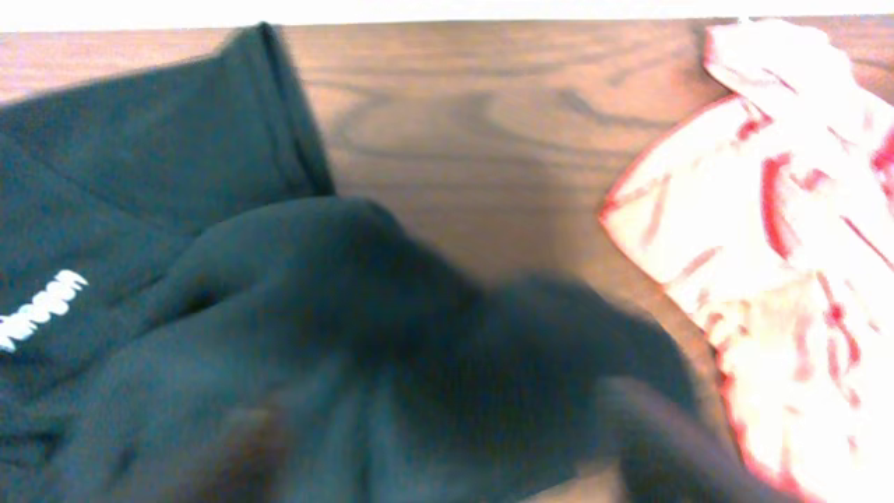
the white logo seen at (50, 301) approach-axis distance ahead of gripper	0.149m.
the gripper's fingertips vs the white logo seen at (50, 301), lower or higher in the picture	Lower.
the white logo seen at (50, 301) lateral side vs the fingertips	Left.
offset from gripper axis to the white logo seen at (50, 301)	0.226m left and 0.063m down.
